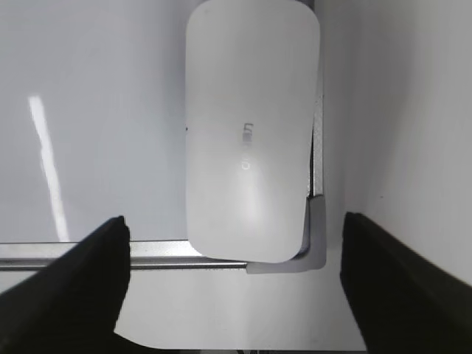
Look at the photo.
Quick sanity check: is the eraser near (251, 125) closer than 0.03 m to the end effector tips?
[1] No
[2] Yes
1
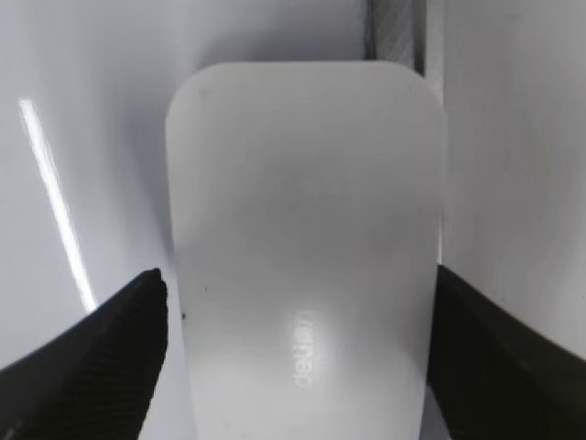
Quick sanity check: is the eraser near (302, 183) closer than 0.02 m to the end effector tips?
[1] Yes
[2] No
2
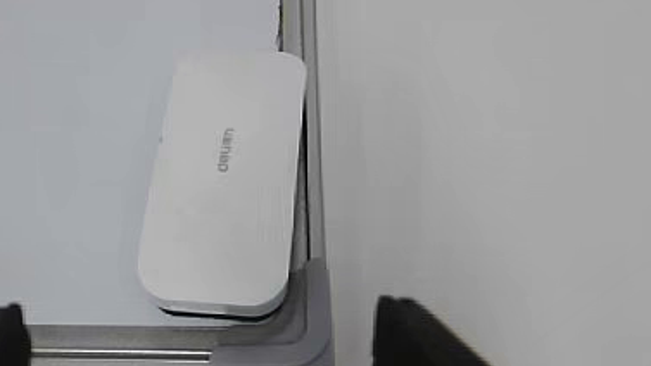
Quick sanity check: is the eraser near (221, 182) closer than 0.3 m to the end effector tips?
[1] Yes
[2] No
1
